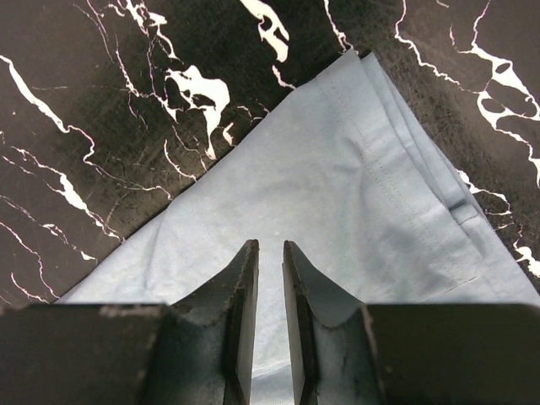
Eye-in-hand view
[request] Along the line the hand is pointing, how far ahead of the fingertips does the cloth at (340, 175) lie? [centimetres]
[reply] ~6.8 centimeters
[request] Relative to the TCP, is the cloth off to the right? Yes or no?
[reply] yes
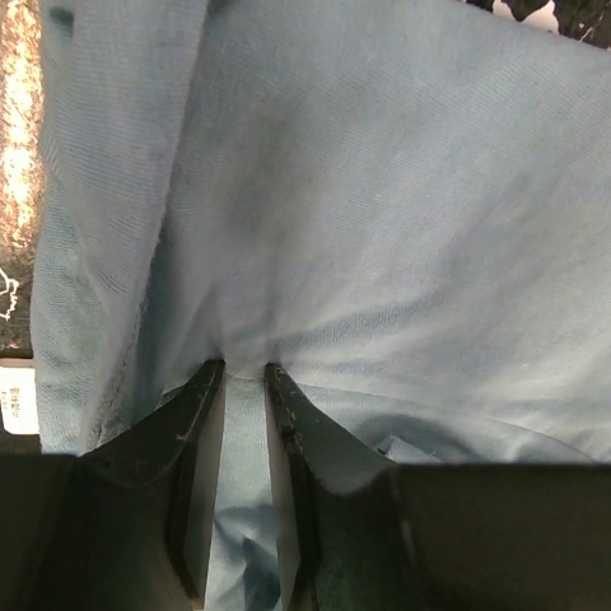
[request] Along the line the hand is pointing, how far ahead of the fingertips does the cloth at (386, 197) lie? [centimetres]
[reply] ~1.4 centimeters
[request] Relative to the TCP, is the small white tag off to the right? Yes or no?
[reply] no
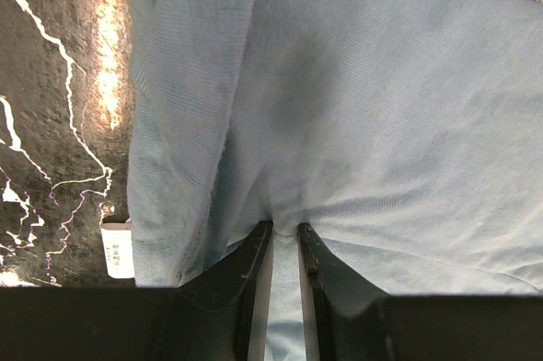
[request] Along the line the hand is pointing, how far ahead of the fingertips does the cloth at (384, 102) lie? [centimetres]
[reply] ~1.1 centimeters
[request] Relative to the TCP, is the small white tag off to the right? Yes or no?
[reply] no
